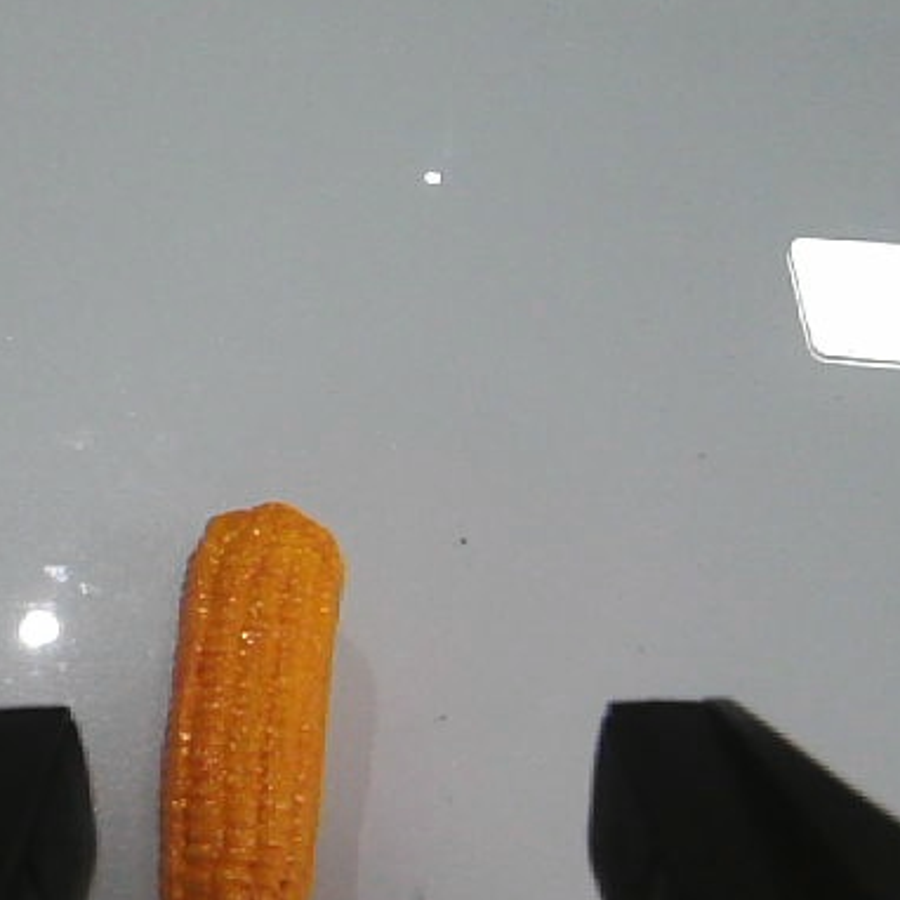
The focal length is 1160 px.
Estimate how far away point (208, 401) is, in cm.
41.2
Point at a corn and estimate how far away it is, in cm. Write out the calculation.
Pixel: (243, 752)
Opposite edges: (165, 753), (322, 769)
Size in the image = √((322 − 165)² + (769 − 753)²) = 158 px
Real size ≈ 4.0 cm
Depth = focal length × real size / size in the image = 1160 × 4.0 / 158 = 29.4 cm
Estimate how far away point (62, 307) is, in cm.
44.0
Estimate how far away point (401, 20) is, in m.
0.571
